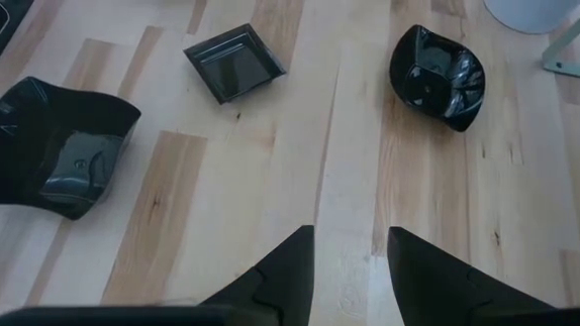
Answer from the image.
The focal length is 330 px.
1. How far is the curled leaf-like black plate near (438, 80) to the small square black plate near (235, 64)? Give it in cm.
around 17.6cm
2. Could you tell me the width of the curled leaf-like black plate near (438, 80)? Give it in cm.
around 8.5cm
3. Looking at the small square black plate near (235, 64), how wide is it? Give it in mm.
around 61mm
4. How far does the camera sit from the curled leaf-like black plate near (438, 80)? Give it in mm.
around 286mm
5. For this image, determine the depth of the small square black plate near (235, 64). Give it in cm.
around 28.0cm
